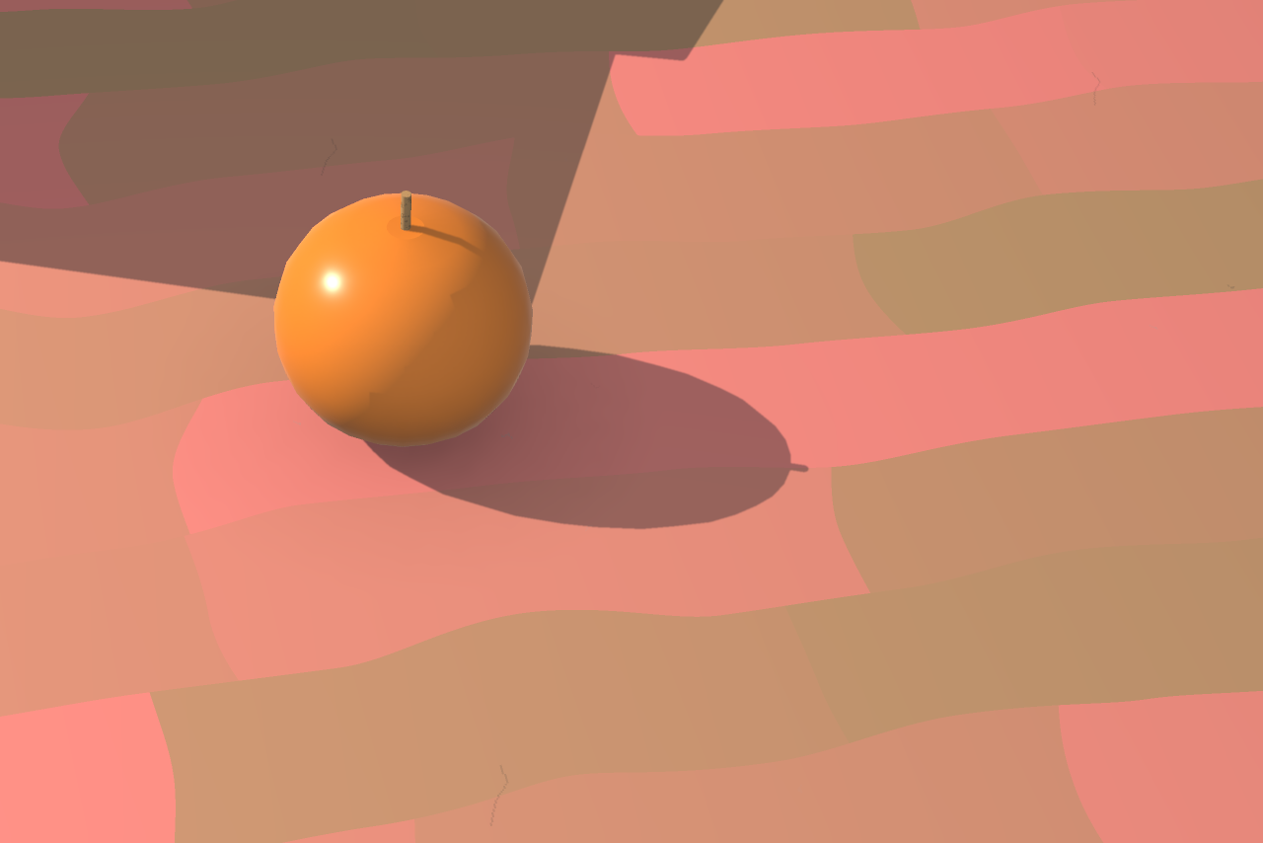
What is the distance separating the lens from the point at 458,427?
0.639 m

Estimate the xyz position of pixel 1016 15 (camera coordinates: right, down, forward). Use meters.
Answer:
(0.121, -0.128, 0.823)

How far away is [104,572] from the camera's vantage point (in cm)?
62.0

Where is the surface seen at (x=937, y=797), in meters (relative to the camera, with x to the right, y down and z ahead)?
(0.069, 0.084, 0.588)

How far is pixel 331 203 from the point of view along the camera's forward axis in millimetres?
728

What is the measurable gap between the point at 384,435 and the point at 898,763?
0.484ft

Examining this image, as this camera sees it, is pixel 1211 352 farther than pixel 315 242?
Yes

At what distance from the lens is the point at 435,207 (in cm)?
63.9

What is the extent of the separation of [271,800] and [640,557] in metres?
0.114

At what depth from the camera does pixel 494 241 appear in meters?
0.640

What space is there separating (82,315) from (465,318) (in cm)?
12.2

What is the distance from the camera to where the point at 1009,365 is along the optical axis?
0.699 m

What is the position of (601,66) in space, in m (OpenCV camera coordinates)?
(-0.009, -0.107, 0.786)

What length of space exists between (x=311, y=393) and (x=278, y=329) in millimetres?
18

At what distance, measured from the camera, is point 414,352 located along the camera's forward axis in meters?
0.620

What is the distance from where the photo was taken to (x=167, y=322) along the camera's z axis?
687mm

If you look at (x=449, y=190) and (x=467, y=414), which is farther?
(x=449, y=190)

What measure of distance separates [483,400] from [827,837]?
5.43 inches

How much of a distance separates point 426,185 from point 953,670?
0.220m

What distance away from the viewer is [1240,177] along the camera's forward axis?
0.769 meters
